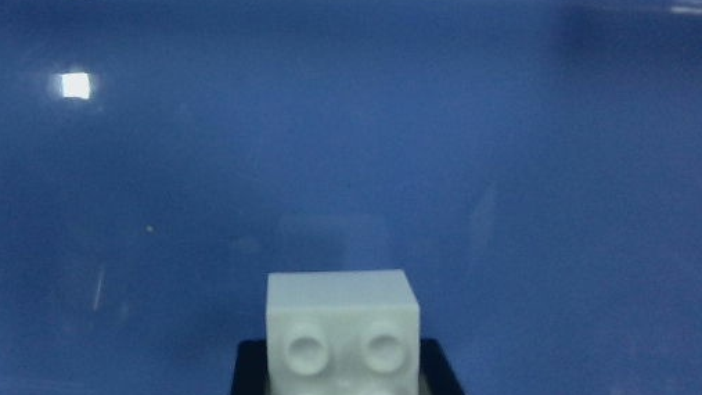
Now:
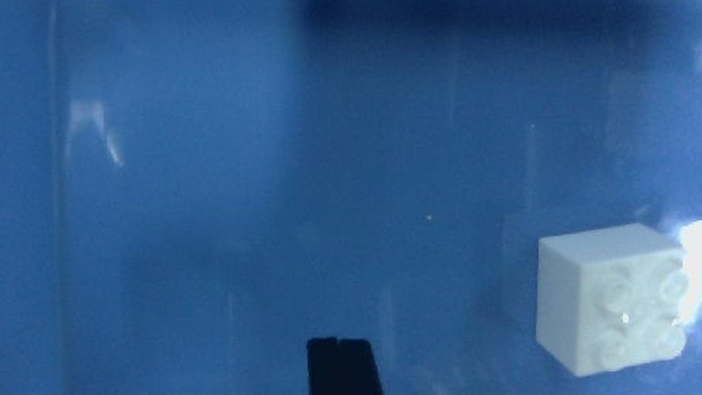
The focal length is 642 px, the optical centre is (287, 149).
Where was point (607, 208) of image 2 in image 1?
[354, 249]
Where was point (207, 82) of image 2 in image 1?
out of view
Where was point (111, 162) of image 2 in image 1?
out of view
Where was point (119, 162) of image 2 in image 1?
out of view
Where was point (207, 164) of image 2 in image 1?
out of view
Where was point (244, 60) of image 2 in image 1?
out of view
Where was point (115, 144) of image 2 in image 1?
out of view
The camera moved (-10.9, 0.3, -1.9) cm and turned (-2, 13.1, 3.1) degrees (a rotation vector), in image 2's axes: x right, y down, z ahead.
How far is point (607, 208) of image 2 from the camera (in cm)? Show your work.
Same point in image 1: (354, 249)
Lens distortion: small
Without the rotation = (354, 249) rotated by (2, -13.1, -3.1) degrees = (211, 226)
Disparity in x = 211 - 607 = -396 px
Pixels from centre = 211 - 287 = -76 px
Depth = (focal length * move right - pixels from centre * move ahead) / disparity = (642 * (-10.9) - (-76) * (-1.9)) / (-396) = (-6997.8 - 144.4) / (-396) = -7142.2 / (-396) = 18.0 cm
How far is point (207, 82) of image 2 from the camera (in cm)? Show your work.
Same point in image 1: out of view, so can't triangulate
Depth by eye: about 15.0 cm
